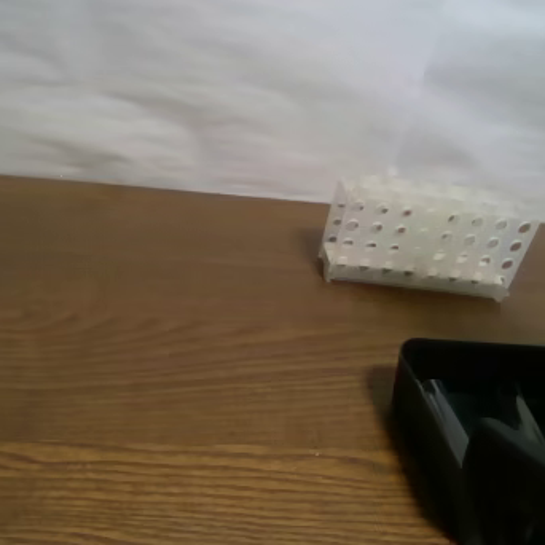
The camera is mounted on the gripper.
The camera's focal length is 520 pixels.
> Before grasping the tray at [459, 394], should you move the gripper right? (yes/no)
Yes.
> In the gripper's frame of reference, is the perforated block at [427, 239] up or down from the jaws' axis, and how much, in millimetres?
Down 121mm.
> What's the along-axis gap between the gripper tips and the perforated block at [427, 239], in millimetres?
About 371mm.
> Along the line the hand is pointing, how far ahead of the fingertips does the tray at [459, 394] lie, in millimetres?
About 222mm.
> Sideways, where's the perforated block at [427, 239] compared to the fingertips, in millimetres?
Right 192mm.
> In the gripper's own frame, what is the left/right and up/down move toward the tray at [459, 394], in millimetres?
Right 173mm and down 176mm.
